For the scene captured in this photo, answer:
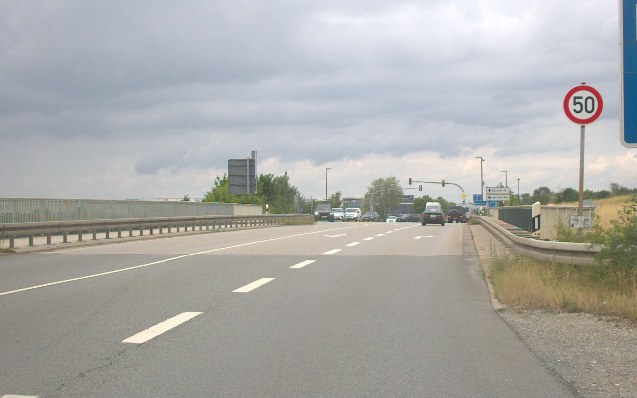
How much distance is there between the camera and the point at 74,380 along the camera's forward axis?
9.09 metres

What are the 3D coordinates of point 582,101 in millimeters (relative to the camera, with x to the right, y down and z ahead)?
(3892, -1359, 16631)

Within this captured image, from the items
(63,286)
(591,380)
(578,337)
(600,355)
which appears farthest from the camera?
(63,286)

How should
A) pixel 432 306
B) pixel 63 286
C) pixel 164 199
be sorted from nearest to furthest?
pixel 432 306, pixel 63 286, pixel 164 199

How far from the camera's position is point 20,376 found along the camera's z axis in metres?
9.24

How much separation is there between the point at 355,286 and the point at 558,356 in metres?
7.66

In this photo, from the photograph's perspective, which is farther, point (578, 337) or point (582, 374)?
point (578, 337)

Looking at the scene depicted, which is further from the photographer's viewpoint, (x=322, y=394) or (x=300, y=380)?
(x=300, y=380)

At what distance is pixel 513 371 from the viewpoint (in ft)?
31.4

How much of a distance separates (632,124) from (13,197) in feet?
77.8

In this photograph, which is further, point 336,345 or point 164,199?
point 164,199

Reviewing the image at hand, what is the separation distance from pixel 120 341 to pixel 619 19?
9.35 m

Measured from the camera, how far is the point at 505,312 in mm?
14493

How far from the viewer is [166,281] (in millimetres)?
18847

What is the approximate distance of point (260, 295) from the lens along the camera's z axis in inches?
651

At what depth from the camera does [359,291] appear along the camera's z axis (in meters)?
17.3

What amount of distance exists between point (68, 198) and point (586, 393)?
33.3 meters

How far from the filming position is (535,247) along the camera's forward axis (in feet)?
62.2

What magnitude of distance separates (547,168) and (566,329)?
4.42 meters

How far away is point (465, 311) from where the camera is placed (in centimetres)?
1449

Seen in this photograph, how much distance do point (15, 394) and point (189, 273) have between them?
12.5m

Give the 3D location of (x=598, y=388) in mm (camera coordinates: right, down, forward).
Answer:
(2259, 1545, 9114)

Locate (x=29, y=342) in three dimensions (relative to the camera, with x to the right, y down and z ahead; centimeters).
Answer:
(-286, 146, 1132)
